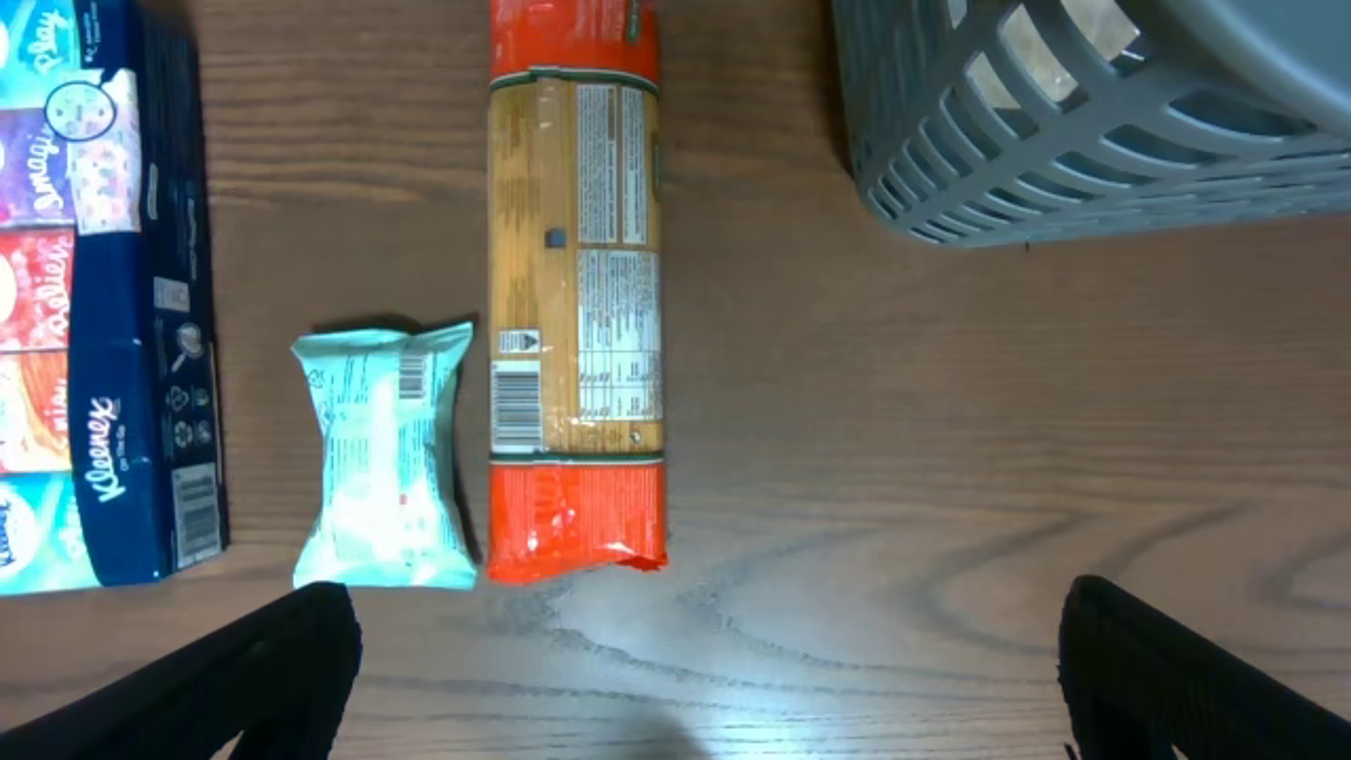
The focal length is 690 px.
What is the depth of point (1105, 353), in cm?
36.1
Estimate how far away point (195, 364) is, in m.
0.329
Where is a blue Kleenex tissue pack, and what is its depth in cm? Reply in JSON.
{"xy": [110, 414], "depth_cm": 29.4}
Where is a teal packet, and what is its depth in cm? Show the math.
Pixel: (387, 539)
Opposite edges: (383, 331), (385, 586)
Size in pixels = sqrt((385 - 383)^2 + (586 - 331)^2) = 255 px
True size ≈ 12.2 cm
Depth = focal length * true size / size in pixels = 690 * 12.2 / 255 = 33.0 cm
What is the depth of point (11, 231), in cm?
29.2
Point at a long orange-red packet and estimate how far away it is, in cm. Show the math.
Pixel: (575, 155)
Opposite edges: (492, 291), (659, 291)
Size in pixels = 659 - 492 = 167 px
True size ≈ 8.0 cm
Depth = focal length * true size / size in pixels = 690 * 8.0 / 167 = 33.1 cm
